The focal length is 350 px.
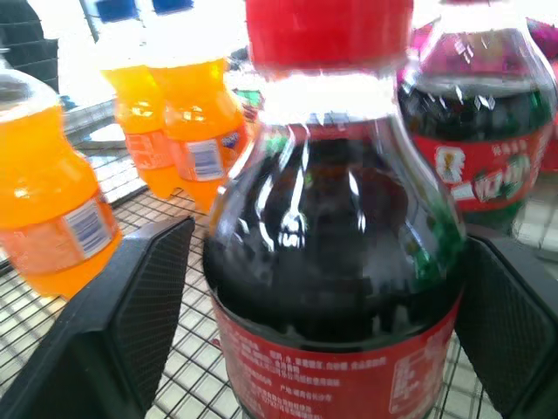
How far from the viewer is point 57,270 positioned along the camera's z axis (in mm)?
205

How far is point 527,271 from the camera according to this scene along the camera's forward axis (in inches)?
2.51

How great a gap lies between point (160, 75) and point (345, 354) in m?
0.22

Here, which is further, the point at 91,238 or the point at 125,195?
the point at 125,195

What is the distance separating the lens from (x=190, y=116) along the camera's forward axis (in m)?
0.25

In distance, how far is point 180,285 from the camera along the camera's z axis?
85 mm

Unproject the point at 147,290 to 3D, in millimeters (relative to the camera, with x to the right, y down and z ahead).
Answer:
(-25, 16, 67)

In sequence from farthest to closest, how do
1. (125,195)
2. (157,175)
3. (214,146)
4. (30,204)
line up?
(125,195) > (157,175) > (214,146) > (30,204)

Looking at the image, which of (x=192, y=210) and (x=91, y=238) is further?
(x=192, y=210)

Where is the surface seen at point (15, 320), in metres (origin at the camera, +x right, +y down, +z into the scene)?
(-0.178, 0.076, 0.232)

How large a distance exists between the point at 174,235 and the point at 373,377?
0.05 metres

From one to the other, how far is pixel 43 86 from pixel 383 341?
22.2cm

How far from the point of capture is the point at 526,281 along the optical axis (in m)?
0.06

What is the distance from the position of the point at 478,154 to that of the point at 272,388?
0.397 feet

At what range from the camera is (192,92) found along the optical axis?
0.24 meters

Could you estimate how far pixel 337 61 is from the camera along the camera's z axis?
0.185ft

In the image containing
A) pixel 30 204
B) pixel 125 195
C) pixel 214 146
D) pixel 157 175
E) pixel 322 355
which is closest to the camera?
pixel 322 355

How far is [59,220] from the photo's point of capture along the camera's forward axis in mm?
195

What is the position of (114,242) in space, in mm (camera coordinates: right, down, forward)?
(-107, 22, 229)

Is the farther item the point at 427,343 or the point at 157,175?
the point at 157,175

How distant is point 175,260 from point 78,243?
0.15 meters

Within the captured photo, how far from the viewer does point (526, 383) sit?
0.06 meters

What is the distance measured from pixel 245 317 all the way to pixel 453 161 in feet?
0.39
